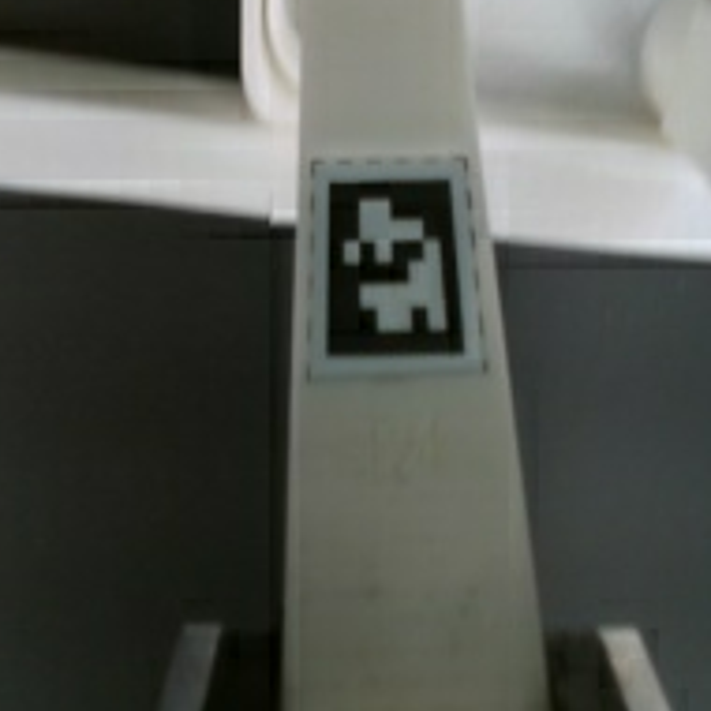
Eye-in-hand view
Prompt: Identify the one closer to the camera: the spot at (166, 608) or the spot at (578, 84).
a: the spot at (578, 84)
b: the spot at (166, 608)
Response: a: the spot at (578, 84)

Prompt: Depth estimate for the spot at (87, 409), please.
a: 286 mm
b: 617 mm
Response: a: 286 mm

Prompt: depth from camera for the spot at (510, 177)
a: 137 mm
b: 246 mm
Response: b: 246 mm

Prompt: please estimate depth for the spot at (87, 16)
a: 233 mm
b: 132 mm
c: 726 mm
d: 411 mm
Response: a: 233 mm

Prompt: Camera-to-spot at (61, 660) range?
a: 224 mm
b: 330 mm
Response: b: 330 mm

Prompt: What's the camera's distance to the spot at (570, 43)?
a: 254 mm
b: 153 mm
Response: a: 254 mm

